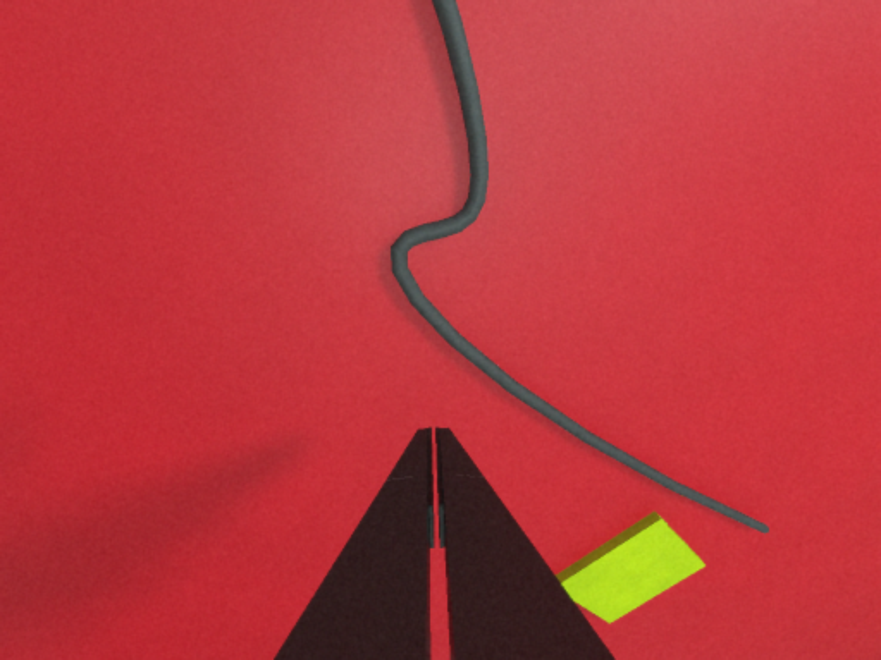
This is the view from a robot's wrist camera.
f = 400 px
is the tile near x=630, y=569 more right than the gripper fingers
yes

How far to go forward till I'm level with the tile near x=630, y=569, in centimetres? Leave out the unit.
11

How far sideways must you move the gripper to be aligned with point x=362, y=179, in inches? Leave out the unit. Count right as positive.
-1

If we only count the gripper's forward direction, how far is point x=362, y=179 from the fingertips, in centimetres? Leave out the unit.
3

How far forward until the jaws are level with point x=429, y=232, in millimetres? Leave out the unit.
29

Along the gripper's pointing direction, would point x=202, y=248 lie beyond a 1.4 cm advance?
yes

